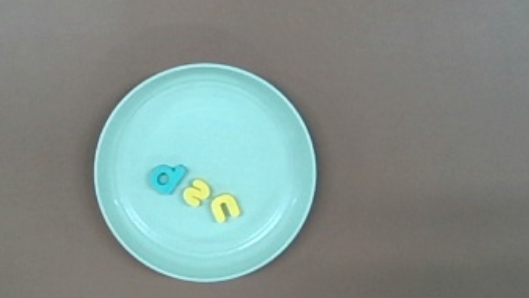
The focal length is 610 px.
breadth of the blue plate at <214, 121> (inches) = 7.8
